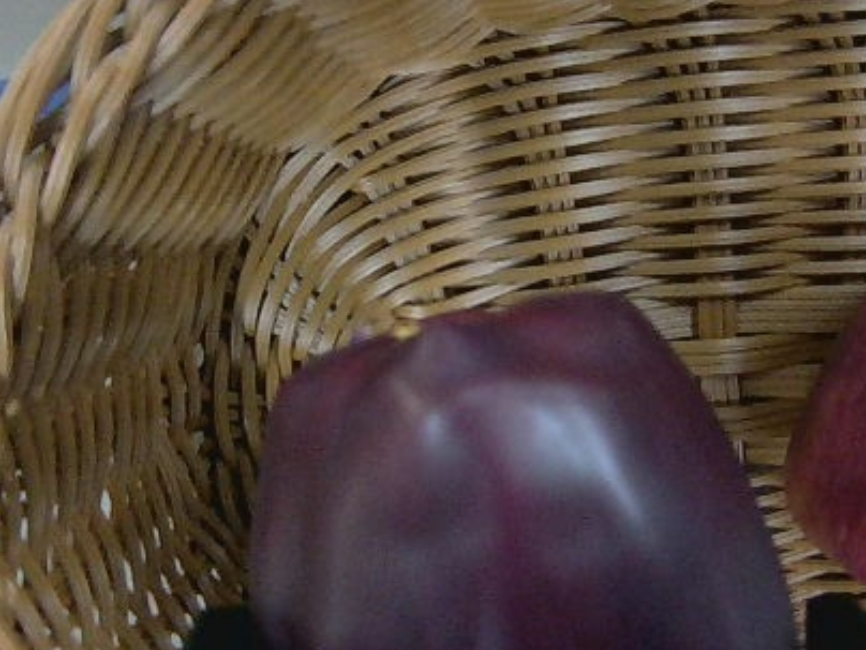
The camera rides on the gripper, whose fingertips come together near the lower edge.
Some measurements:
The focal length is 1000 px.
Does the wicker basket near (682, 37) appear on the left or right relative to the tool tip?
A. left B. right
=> B. right
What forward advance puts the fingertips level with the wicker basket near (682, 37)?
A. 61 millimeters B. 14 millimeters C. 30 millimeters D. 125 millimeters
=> A. 61 millimeters
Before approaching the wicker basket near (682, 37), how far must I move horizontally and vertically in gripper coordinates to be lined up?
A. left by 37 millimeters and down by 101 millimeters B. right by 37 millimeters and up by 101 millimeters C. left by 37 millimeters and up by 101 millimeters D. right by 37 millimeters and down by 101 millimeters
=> B. right by 37 millimeters and up by 101 millimeters
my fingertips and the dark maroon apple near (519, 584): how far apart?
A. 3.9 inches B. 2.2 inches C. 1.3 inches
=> C. 1.3 inches
